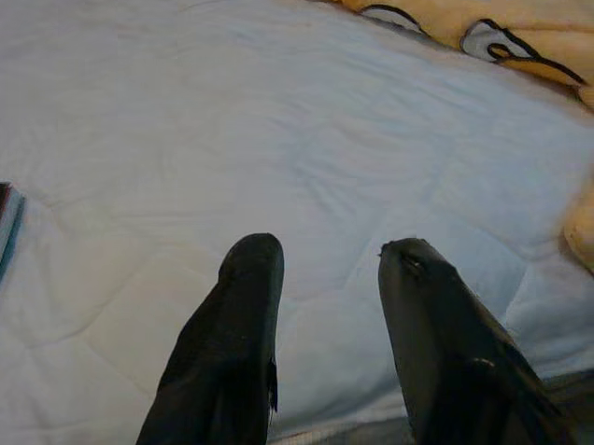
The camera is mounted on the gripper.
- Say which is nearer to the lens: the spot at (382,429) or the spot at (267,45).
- the spot at (382,429)
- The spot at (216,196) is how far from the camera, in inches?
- ~13.1 inches
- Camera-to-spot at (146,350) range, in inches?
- ~10.3 inches
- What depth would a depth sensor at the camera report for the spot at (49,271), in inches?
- ~11.7 inches
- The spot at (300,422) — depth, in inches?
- ~10.4 inches
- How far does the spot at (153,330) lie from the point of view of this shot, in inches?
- ~10.6 inches
